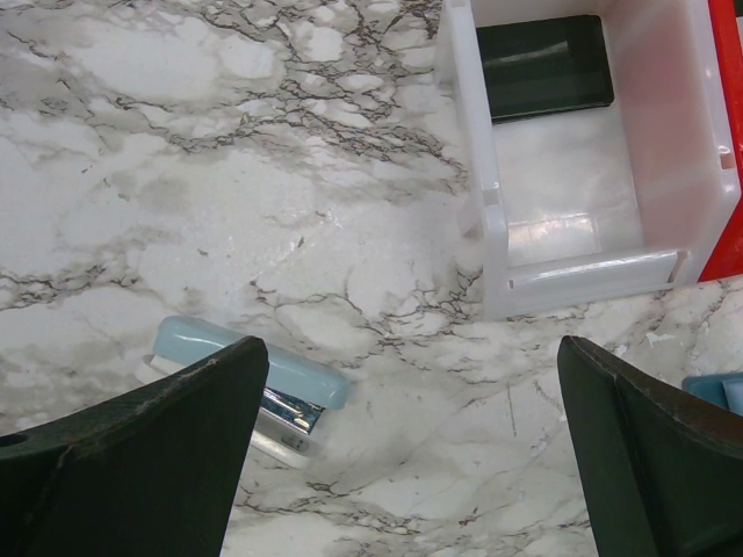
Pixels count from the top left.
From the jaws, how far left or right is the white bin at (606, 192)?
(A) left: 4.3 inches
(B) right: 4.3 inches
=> B
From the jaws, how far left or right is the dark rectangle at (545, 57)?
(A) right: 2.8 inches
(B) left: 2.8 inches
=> A
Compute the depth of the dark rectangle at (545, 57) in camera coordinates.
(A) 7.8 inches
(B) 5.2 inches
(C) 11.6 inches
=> C
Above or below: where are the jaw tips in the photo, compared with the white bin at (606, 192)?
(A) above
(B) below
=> B
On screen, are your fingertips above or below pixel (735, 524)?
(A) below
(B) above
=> B
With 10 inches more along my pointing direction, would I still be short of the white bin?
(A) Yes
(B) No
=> B
